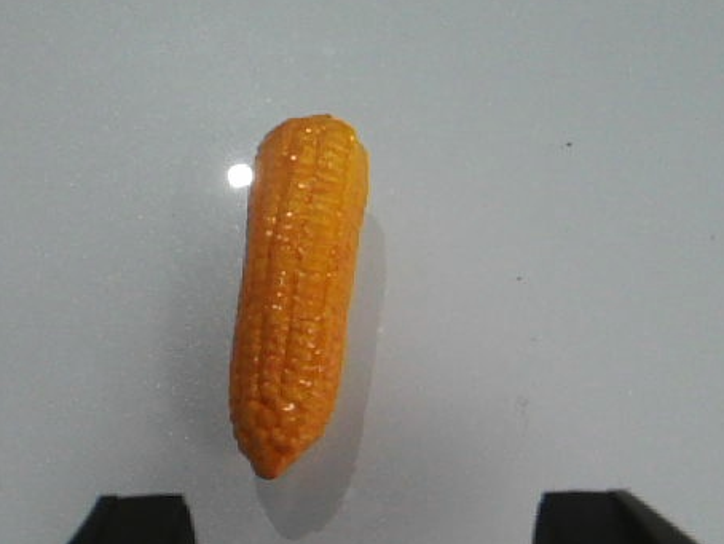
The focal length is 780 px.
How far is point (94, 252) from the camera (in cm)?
32.2
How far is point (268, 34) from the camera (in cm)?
35.8
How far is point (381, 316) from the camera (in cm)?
30.9
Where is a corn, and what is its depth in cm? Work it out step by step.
Position in the image: (310, 185)
Opposite edges: (266, 478), (320, 115)
Size in pixels = sqrt((320 - 266)^2 + (478 - 115)^2) = 367 px
Actual size ≈ 13.4 cm
Depth = focal length * actual size / size in pixels = 780 * 13.4 / 367 = 28.5 cm
